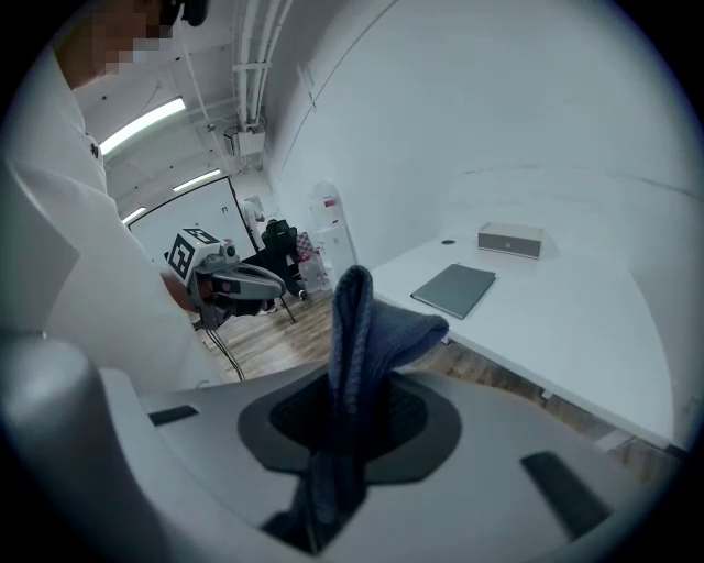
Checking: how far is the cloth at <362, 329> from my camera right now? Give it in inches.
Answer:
around 3.7 inches
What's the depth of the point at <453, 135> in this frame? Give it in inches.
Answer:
around 21.3 inches
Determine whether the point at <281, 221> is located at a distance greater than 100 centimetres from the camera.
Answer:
yes
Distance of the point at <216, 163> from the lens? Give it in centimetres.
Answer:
around 262.9 centimetres
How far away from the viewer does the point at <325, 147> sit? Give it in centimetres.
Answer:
around 136.7 centimetres
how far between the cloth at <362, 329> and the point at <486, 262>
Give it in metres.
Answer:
around 0.578 metres
